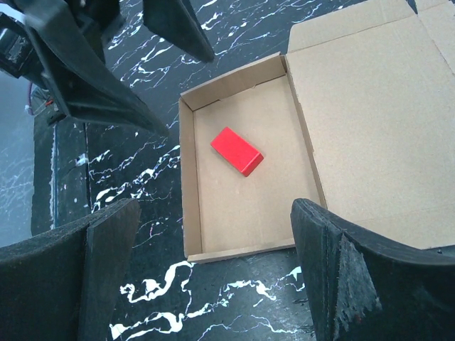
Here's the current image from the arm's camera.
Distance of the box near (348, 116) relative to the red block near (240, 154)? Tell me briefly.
Around 111 millimeters, point to point.
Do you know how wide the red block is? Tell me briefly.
Around 28 millimeters across.
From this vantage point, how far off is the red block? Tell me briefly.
Looks like 298 millimeters.
